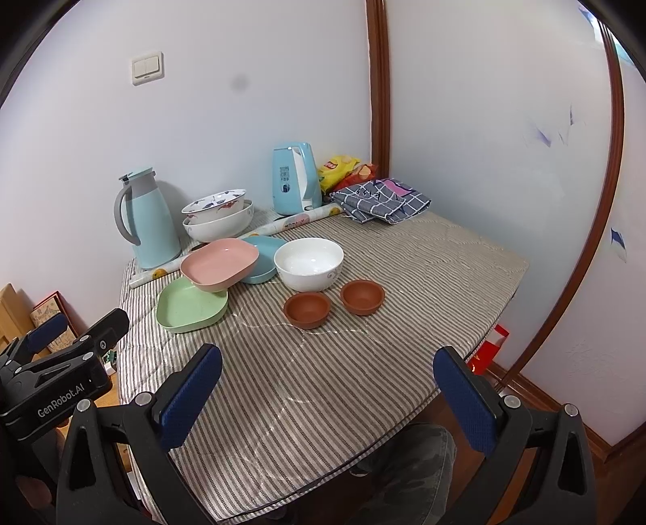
Ranking the small brown bowl at column 306, row 310 and the blue kettle at column 297, row 188 by depth, the farther comes out as the blue kettle.
The small brown bowl at column 306, row 310 and the pink plate at column 225, row 261 sit about 202 mm from each other.
The physical width of the small brown bowl at column 306, row 310 comes out to 71 mm.
From the lens, the pink plate is about 461 mm away.
